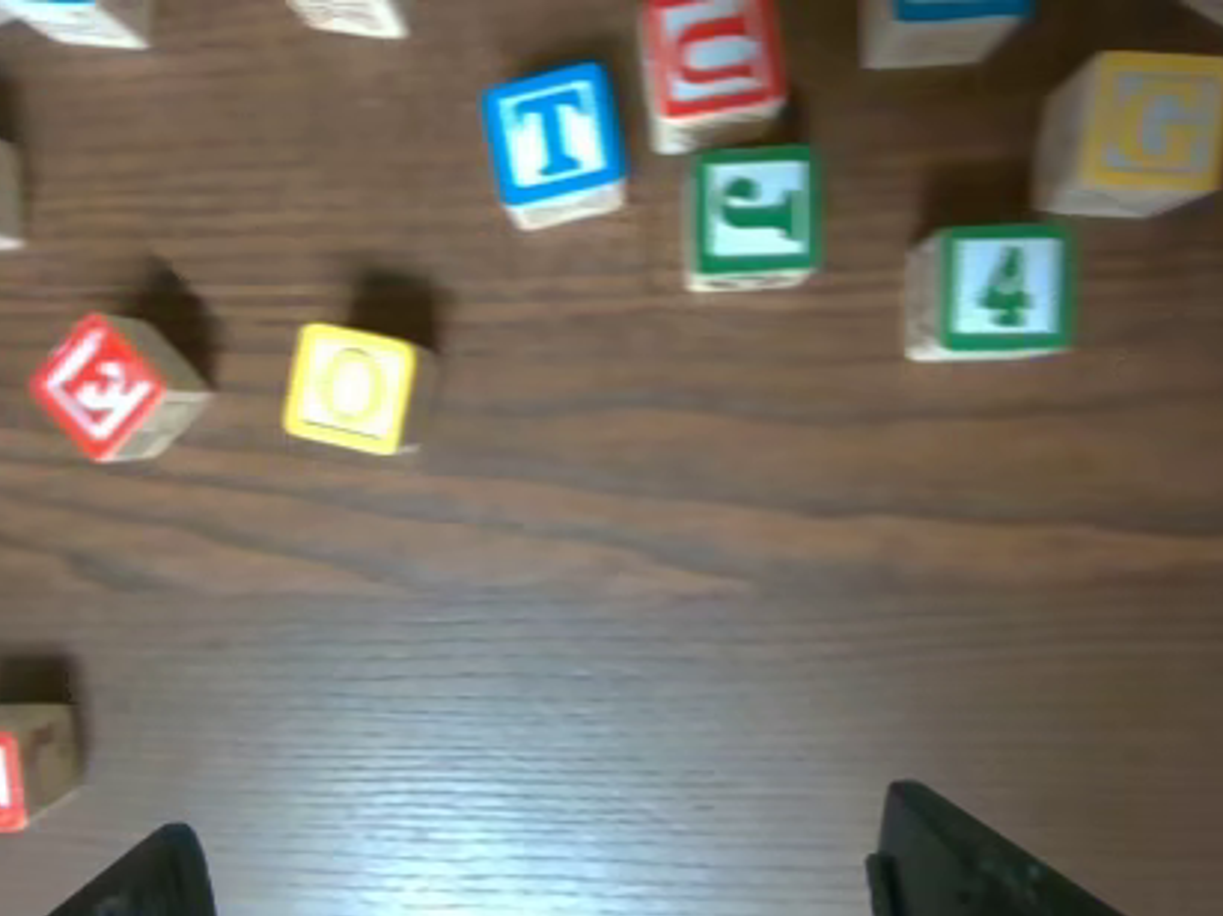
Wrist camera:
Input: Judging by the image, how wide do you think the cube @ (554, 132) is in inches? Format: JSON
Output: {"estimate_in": 1.2}
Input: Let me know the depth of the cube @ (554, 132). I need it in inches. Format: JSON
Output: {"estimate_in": 9.4}
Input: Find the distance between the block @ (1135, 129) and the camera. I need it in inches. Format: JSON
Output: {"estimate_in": 8.8}
